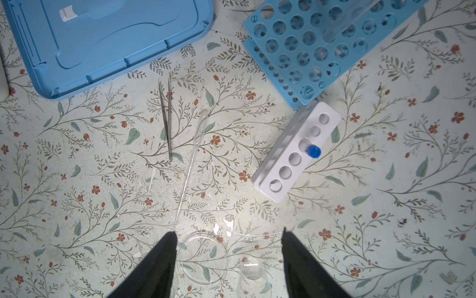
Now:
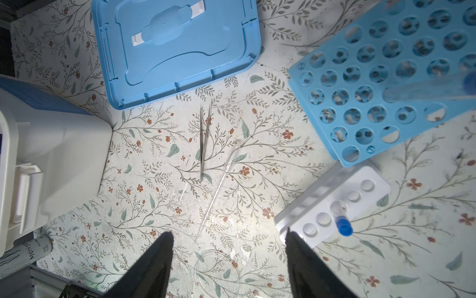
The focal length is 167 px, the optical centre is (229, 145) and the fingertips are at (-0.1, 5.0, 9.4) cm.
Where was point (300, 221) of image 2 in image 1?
[275, 167]
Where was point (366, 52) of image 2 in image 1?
[305, 1]
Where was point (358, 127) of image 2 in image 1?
[309, 67]
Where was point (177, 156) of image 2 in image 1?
[139, 141]
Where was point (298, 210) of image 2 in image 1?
[271, 163]
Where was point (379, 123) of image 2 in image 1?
[324, 60]
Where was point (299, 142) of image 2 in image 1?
[261, 100]
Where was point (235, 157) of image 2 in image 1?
[203, 128]
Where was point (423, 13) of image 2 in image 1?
out of view
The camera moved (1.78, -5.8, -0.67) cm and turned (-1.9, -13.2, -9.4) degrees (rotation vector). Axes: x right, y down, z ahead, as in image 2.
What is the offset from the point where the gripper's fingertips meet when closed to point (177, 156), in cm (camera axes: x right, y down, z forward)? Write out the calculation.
Same point in image 1: (139, 141)
Lens distortion: small
Corrected for the turn = (139, 141) rotated by (1.9, 13.2, 9.4) degrees = (186, 126)
Shift in y = 126 - 156 = -30 px
Pixels from centre = 126 - 145 = -19 px
Depth = (focal length × move down - pixels from centre × move ahead) / shift = (167 × (-5.8) - (-19) × (-0.67)) / (-30) = (-968.6 - 12.73) / (-30) = -981.33 / (-30) = 32.7 cm
Right of the camera ≈ -10.1 cm
Down from the camera ≈ 2.0 cm
From the fingertips = (right, down, depth) - fingertips = (-10.1, 2.0, 32.7) - (-0.1, 5.0, 9.4) = (-10.0, -3.0, 23.3) cm
Between the fingers? no
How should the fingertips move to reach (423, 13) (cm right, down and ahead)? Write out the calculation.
Same point in image 1: out of view, so can't triangulate
Depth by eye ≈ 16.0 cm
Right of the camera ≈ 18.6 cm
Down from the camera ≈ -11.8 cm
From the fingertips = (right, down, depth) - fingertips = (18.6, -11.8, 16.0) - (-0.1, 5.0, 9.4) = (18.7, -16.8, 6.6) cm
Between the fingers? no
